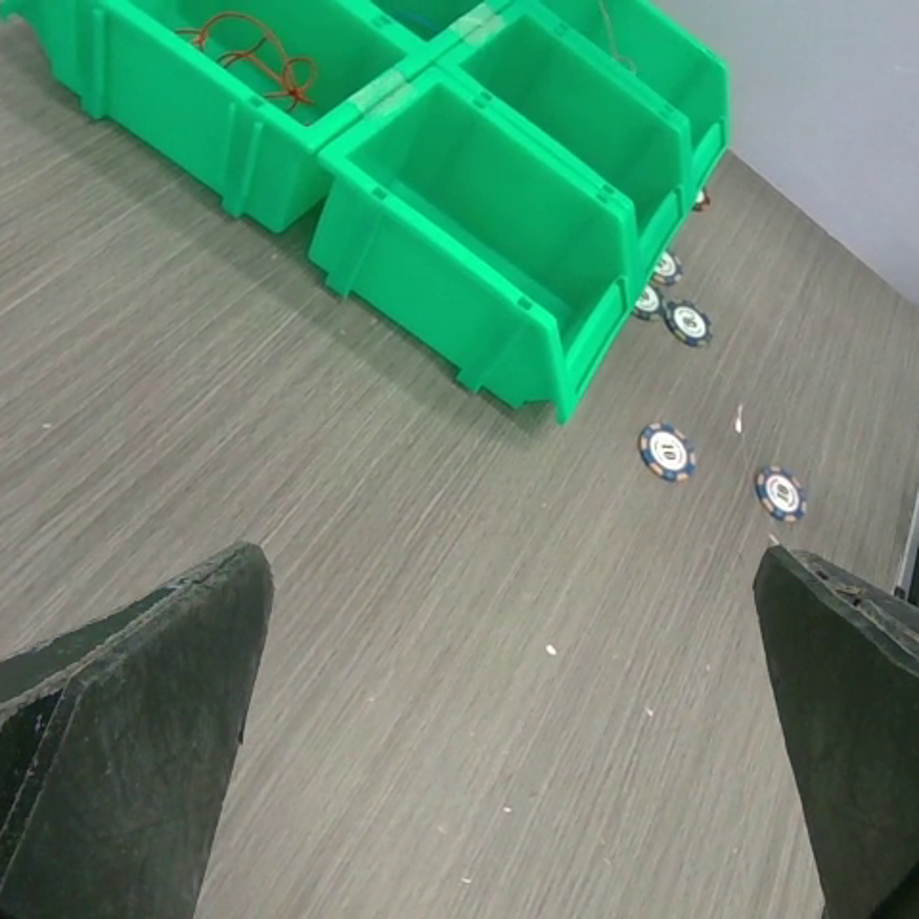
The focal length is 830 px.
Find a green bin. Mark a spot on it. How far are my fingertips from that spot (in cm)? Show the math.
Where the fingertips would meet: at (524, 564), depth: about 14.9 cm
Green bin: at (493, 297), depth: about 42.2 cm
Forward = object depth - fingertip depth = 42.2 - 14.9 = 27.3 cm
Right of the fingertips: about -2.2 cm
Down from the fingertips: about -10.2 cm
Distance = sqrt(forward^2 + right^2 + down^2) = sqrt(27.3^2 + (-2.2)^2 + (-10.2)^2) = 29.2 cm
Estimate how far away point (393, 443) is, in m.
0.44
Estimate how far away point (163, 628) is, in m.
0.10
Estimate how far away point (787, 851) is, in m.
0.43
